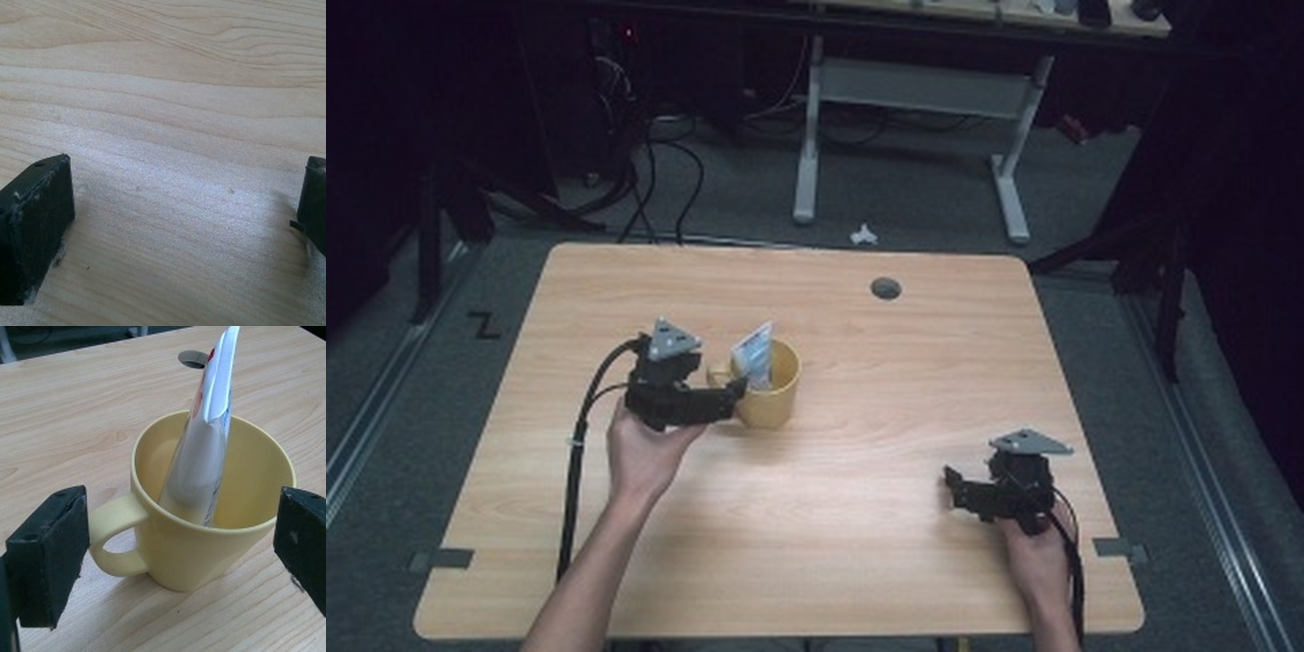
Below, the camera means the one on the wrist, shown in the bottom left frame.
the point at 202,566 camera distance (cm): 17
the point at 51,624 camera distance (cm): 7
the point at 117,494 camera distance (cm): 26
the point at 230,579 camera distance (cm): 22
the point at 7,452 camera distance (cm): 27
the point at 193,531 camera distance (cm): 13
